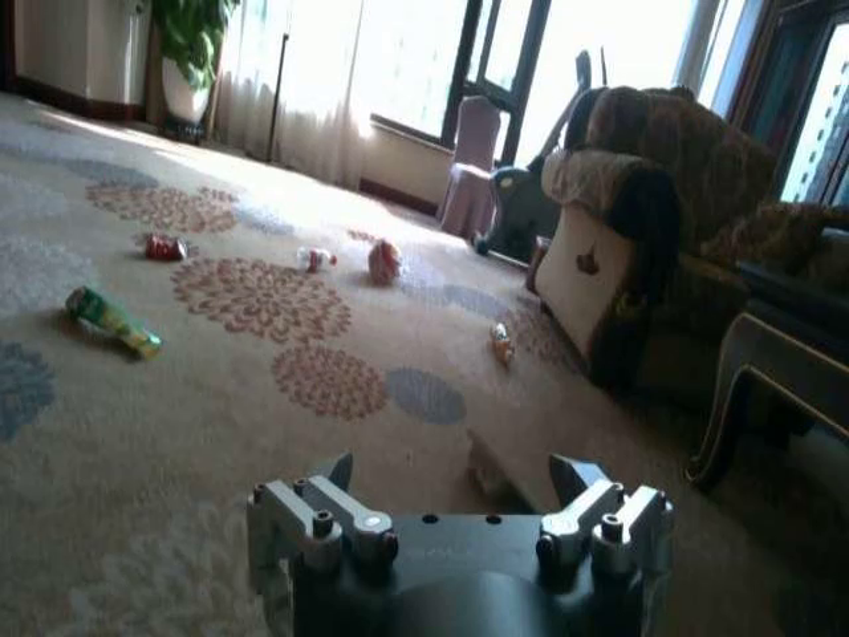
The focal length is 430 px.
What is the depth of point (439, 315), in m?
1.820
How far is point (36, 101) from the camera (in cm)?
279.8
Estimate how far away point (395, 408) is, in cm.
111.3
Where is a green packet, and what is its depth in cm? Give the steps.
Position in the image: (84, 304)
Edge pixels: (69, 295), (160, 348)
Span in pixels = sqrt((160 - 69)^2 + (348 - 295)^2) = 105 px
Physical span: about 24.6 cm
Distance = focal length * physical span / span in pixels = 430 * 24.6 / 105 = 100.7 cm
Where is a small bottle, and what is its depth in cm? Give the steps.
Position in the image: (311, 258)
Edge pixels: (297, 260), (336, 260)
Span in pixels = 336 - 297 = 39 px
Physical span: about 16.7 cm
Distance = focal length * physical span / span in pixels = 430 * 16.7 / 39 = 184.1 cm
